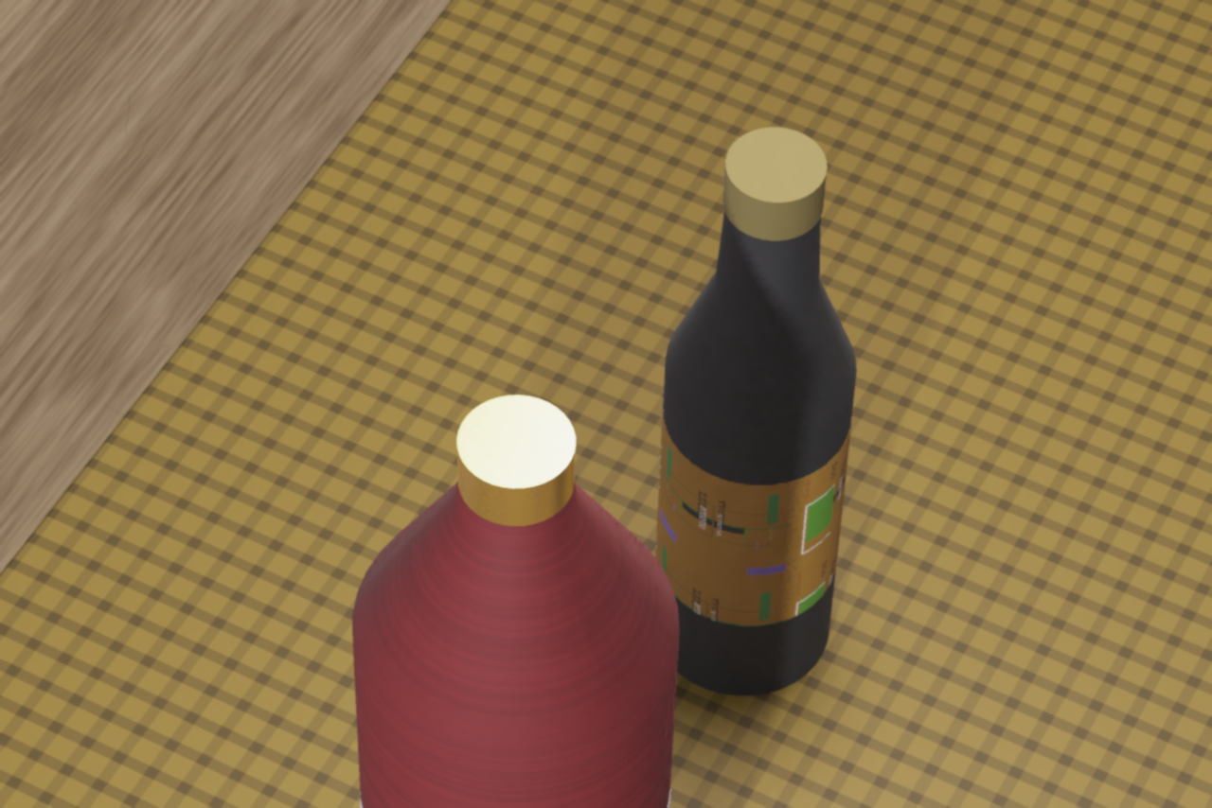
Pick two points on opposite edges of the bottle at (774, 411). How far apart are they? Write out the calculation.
Actual size: about 5.9 cm
Opposite edges: (663, 406), (851, 416)
Size in the image = sqrt((851 - 663)^2 + (416 - 406)^2) = 188 px
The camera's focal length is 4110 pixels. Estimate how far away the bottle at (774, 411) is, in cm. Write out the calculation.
Distance from the camera = focal length * actual size / size in the image = 4110 * 5.9 / 188 = 129.0 cm
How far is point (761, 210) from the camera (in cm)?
120.6
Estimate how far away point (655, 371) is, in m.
1.460
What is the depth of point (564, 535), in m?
1.057
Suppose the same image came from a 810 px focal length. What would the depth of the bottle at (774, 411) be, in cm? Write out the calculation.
Distance from the camera = focal length * actual size / size in the image = 810 * 5.9 / 188 = 25.4 cm
